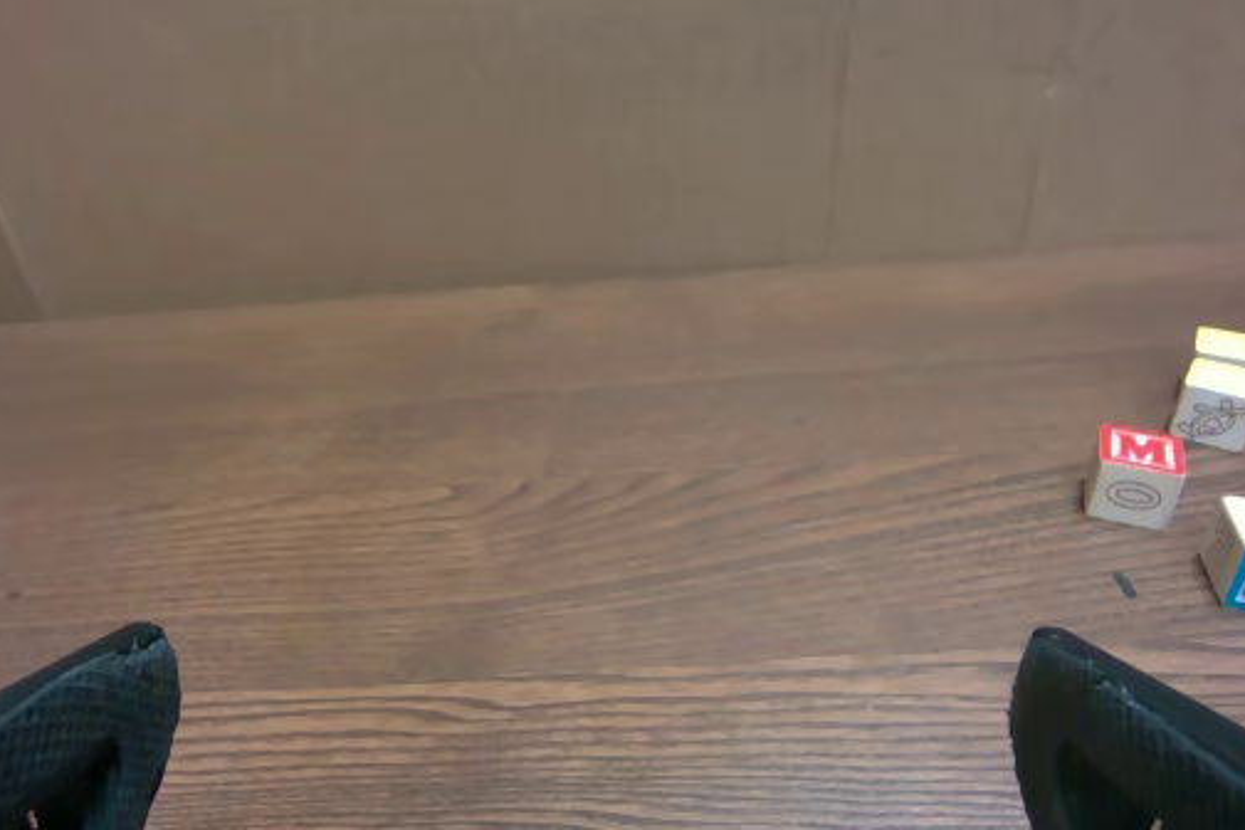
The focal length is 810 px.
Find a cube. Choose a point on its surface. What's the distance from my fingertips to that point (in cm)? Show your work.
Where the fingertips would meet: pixel (577, 671), depth ≈ 9.5 cm
Cube: pixel (1221, 386), depth ≈ 37.4 cm
Ahead = object depth - fingertip depth = 37.4 - 9.5 = 27.9 cm
Right of the fingertips ≈ 30.1 cm
Down from the fingertips ≈ -3.4 cm
Total distance = √(ahead² + right² + down²) = √(27.9² + 30.1² + (-3.4)²) = 41.2 cm
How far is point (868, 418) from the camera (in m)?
0.43
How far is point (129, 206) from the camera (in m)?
0.63
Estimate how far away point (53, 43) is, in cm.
57.1
